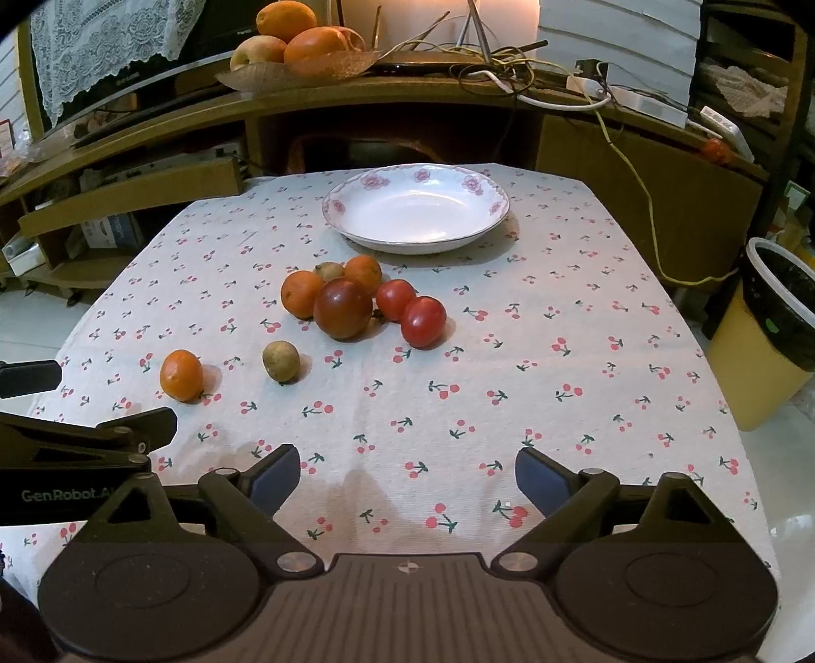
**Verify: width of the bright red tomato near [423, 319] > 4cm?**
No

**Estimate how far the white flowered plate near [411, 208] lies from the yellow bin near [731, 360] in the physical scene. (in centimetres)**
My estimate is 58.1cm.

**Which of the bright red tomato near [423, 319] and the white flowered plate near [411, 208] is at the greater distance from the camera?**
Probably the white flowered plate.

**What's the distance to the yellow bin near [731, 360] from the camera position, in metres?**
Estimated at 0.474m.

